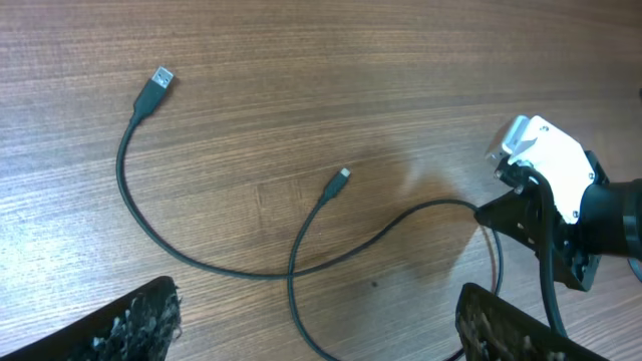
Quick one: depth of the spot at (190, 312) (cm)? Digits only. Answer: 24.9
which of the USB plug near (162, 80) and the small plug near (343, 174) does the camera see from farther away Answer: small plug
Judging by depth only, is the spot at (60, 228) nearer to the viewer than the spot at (505, 335)? Answer: no
Could you check if the spot at (71, 303) is closer to the camera than 11 cm? Answer: no
